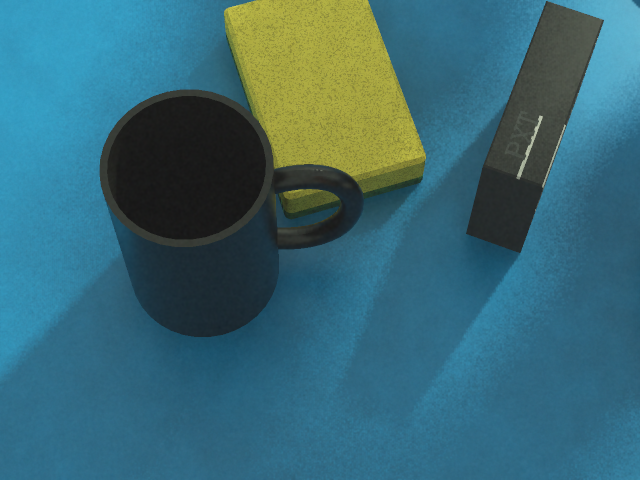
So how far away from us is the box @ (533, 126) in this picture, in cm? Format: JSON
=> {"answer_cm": 61.9}
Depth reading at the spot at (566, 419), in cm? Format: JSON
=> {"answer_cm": 64.8}
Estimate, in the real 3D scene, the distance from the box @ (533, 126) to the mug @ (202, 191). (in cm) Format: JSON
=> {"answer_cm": 15.3}
